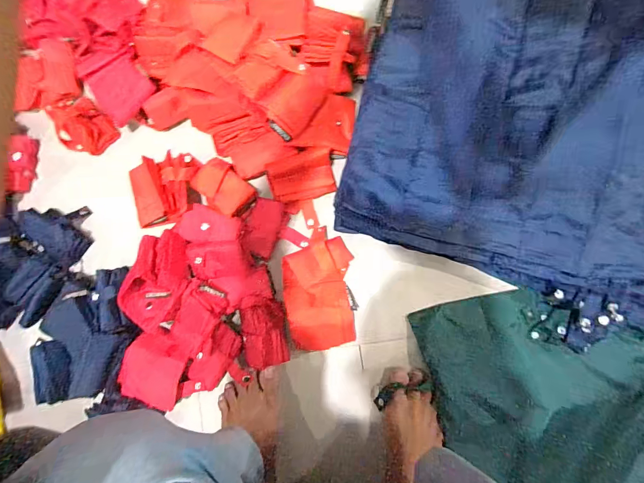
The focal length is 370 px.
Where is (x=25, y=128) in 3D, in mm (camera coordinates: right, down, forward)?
(-519, -197, 637)

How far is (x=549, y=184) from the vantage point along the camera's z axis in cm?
51.6

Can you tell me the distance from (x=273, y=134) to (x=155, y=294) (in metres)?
0.30

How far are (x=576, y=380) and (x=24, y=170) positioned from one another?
0.95m

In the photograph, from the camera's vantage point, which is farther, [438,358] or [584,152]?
[438,358]

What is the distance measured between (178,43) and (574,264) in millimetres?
672

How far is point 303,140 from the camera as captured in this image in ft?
1.94

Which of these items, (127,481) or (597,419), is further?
(597,419)

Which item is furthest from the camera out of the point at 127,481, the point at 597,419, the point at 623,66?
the point at 597,419

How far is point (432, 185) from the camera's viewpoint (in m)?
0.55

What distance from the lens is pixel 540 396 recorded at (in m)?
0.57

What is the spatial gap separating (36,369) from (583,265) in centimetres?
80.3

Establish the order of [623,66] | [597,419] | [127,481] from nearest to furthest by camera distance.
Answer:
[127,481] < [623,66] < [597,419]

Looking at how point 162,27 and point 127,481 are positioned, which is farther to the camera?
point 162,27

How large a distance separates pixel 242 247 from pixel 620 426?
0.62 m

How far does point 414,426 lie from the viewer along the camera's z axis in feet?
1.79

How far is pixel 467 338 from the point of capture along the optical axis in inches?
22.87

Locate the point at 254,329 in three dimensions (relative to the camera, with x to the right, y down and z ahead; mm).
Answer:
(-100, 130, 549)

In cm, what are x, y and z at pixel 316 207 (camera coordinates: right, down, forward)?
(-1.0, -5.6, 60.8)

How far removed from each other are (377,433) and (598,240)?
413 millimetres

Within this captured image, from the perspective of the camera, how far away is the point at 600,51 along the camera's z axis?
18.72 inches

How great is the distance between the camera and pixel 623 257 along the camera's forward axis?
517 mm

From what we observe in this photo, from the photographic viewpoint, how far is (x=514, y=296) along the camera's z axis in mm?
581
